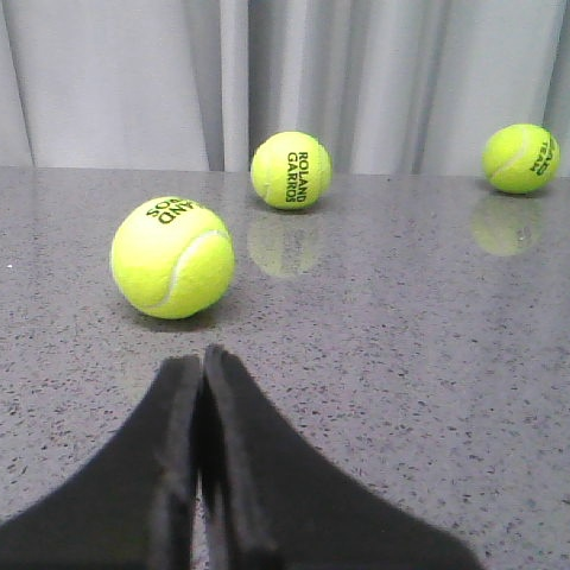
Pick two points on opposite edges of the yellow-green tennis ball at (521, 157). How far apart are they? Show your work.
Real size ~ 6.4 cm
Edge pixels: (521, 124), (521, 192)
Apparent size = 192 - 124 = 68 px
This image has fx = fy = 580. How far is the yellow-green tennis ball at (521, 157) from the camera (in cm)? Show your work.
Distance from the camera = focal length * real size / apparent size = 580 * 6.4 / 68 = 54.6 cm
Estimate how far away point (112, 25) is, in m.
0.608
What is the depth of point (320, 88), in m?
0.633
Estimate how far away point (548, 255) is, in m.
0.426
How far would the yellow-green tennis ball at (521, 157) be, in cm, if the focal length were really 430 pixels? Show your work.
Distance from the camera = focal length * real size / apparent size = 430 * 6.4 / 68 = 40.5 cm
